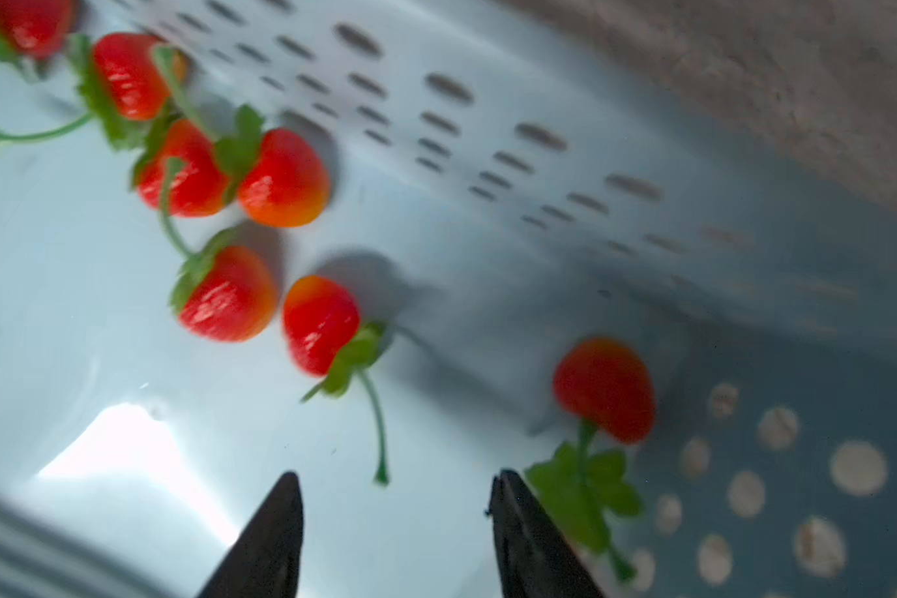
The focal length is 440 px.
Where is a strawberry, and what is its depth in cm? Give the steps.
Pixel: (604, 390)
Endpoints: (590, 421), (631, 349)
Size in the image = √((631 − 590)² + (421 − 349)²) = 83 px
True size ≈ 2.2 cm
Depth = focal length × true size / size in the image = 440 × 2.2 / 83 = 11.7 cm
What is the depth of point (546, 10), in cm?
13.3
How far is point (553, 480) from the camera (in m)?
0.124
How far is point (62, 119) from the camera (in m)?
0.135
